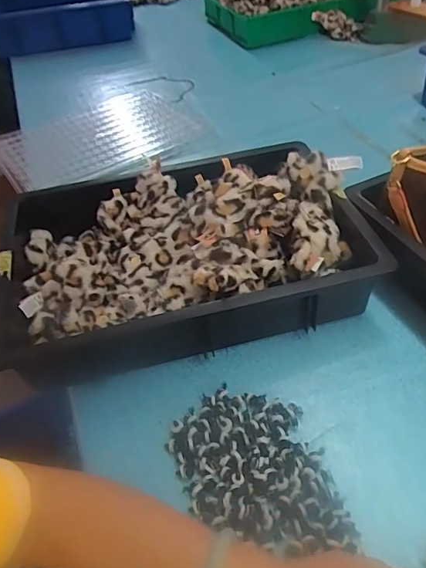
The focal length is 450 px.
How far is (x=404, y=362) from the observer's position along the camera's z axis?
1.662 ft

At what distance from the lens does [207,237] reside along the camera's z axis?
55.9 cm

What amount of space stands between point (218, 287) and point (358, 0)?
48.88 inches

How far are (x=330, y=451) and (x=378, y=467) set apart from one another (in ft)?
0.150

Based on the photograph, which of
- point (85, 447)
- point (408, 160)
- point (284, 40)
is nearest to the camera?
point (85, 447)

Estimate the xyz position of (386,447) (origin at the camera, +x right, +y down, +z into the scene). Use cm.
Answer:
(17.1, 16.1, 44.0)

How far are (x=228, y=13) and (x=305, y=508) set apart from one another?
1226 millimetres

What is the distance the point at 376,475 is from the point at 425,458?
0.053 metres

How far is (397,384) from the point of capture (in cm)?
48.9

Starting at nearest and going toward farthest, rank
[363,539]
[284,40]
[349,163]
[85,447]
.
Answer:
[363,539] < [85,447] < [349,163] < [284,40]

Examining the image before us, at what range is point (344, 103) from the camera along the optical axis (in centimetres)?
94.5

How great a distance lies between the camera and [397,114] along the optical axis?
35.90 inches

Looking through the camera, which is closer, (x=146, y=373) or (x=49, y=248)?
(x=146, y=373)

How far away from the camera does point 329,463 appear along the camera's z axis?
0.431 meters

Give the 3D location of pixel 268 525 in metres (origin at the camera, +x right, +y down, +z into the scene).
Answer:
(0.049, 0.212, 0.393)

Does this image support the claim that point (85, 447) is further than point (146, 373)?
No

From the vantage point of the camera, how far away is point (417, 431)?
448mm

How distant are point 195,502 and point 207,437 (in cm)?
6.3

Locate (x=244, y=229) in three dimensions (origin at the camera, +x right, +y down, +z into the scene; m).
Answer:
(0.039, -0.067, 0.560)

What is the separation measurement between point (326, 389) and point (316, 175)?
0.270m

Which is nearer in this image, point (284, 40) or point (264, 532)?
point (264, 532)

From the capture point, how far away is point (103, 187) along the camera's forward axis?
0.639 meters

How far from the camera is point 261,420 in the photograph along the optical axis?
1.521 ft
